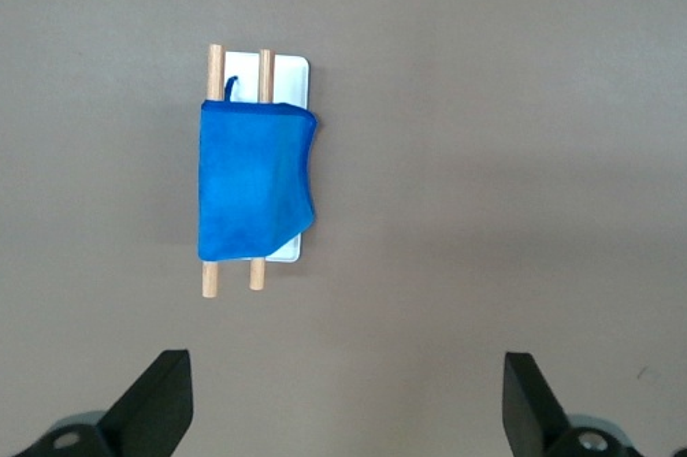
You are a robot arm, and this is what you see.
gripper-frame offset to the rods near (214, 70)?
14.1 centimetres left, then 13.7 centimetres up, then 32.9 centimetres forward
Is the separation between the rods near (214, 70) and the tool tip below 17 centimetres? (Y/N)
N
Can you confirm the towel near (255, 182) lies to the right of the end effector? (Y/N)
N
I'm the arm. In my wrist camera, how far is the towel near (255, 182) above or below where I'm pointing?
3.2 centimetres up
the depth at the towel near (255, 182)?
51.9 centimetres
